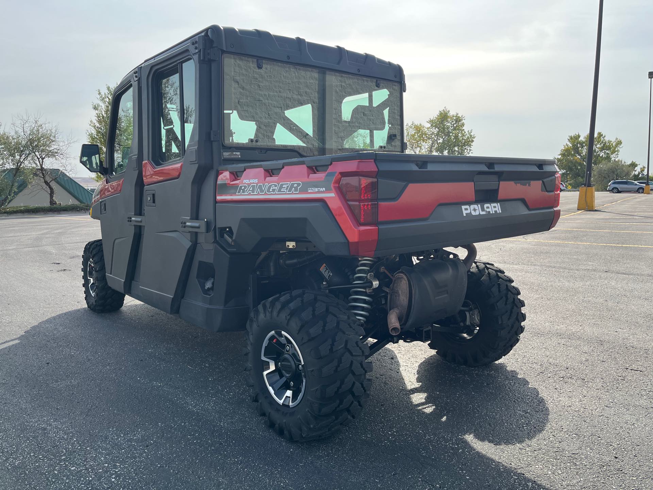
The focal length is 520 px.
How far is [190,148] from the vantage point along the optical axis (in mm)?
3754

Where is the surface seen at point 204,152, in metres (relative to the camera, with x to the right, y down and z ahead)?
(-0.86, -0.66, 3.67)

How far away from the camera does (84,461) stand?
9.50 ft

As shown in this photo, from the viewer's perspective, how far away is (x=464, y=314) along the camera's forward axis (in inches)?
159

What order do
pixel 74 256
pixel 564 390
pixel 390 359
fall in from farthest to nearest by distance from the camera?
pixel 74 256, pixel 390 359, pixel 564 390

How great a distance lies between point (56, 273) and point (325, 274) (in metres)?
7.14

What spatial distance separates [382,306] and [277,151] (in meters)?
1.44

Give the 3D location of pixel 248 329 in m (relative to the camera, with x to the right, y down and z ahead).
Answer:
(-0.51, 0.55, 3.39)

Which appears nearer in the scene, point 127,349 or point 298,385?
point 298,385

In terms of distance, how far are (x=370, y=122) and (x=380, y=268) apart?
1.74m

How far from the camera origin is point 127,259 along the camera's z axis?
4816mm

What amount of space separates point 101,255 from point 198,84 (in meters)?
2.94

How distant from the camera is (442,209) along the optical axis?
3.04 m

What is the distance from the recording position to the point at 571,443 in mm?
2988

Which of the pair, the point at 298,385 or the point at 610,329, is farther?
the point at 610,329

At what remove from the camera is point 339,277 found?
11.3 ft

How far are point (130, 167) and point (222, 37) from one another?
5.45 ft

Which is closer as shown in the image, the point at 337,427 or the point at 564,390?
the point at 337,427

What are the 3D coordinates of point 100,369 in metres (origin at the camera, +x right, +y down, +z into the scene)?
(-1.88, 1.04, 4.32)

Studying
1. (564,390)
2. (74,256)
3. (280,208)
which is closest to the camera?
(280,208)

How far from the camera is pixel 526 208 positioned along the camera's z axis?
3.65 m

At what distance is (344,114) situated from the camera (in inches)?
173

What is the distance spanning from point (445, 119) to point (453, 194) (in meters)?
70.7
